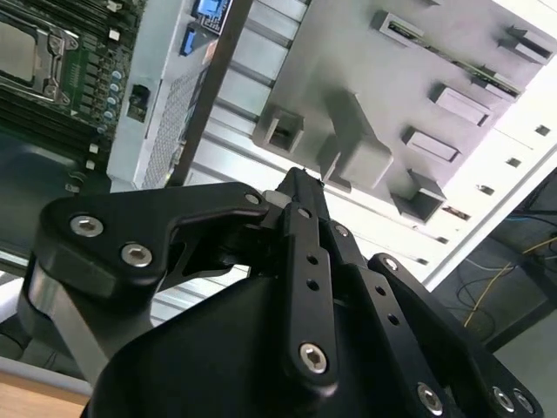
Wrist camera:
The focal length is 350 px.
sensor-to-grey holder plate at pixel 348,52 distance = 12.4 in
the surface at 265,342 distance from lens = 2.8 in
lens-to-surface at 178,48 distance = 7.2 in
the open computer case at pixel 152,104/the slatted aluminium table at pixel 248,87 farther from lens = the slatted aluminium table
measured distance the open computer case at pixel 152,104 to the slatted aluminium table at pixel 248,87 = 6.8 in
